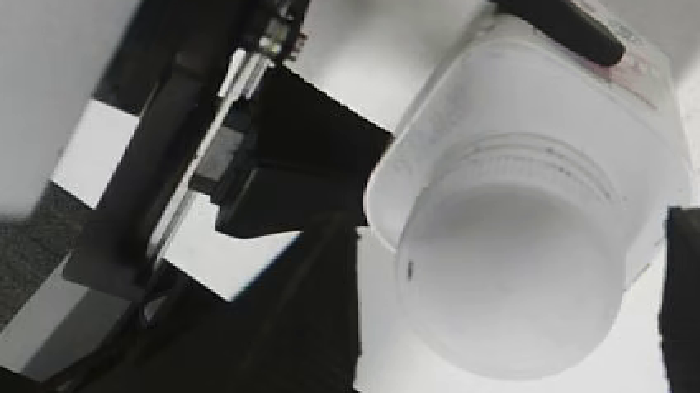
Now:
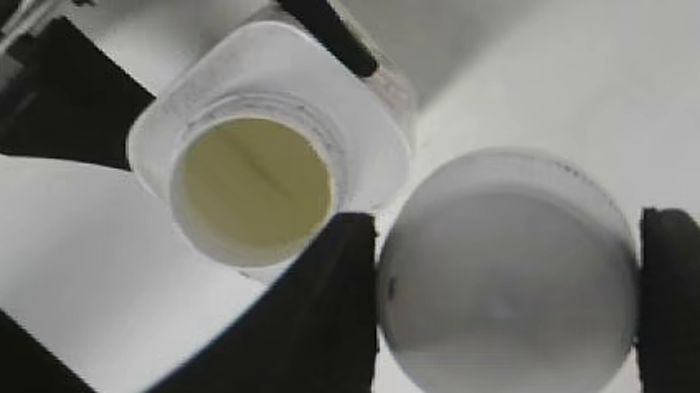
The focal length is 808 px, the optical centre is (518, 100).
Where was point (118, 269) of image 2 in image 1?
[392, 293]
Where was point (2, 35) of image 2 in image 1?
[219, 101]
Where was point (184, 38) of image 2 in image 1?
[409, 51]
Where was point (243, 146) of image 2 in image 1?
[489, 219]
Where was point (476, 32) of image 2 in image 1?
out of view
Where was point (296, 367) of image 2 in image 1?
on the gripper
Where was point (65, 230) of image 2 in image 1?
hidden
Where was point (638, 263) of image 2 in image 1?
on the gripper
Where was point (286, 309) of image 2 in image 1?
on the gripper
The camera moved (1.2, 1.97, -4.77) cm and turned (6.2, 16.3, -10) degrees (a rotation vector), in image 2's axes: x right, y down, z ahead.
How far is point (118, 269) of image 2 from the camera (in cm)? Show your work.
Match in image 1: (392, 293)
Lens distortion: small
Without the rotation = (392, 293) rotated by (-6.2, -16.3, 10) degrees = (85, 363)
Disparity in y = 363 - 269 = 94 px
Pixels from centre = 363 - 100 = 263 px
Depth = (focal length * move down - pixels from centre * move ahead) / disparity = (808 * 1.97 - 263 * (-4.77)) / 94 = (1591.76 - (-1254.51)) / 94 = 2846.27 / 94 = 30.3 cm
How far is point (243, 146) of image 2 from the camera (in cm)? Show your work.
Match in image 1: (489, 219)
Lens distortion: small
Without the rotation = (489, 219) rotated by (-6.2, -16.3, 10) degrees = (217, 291)
Disparity in y = 291 - 146 = 145 px
Pixels from centre = 291 - 100 = 191 px
Depth = (focal length * move down - pixels from centre * move ahead) / disparity = (808 * 1.97 - 191 * (-4.77)) / 145 = (1591.76 - (-911.07)) / 145 = 2502.83 / 145 = 17.3 cm
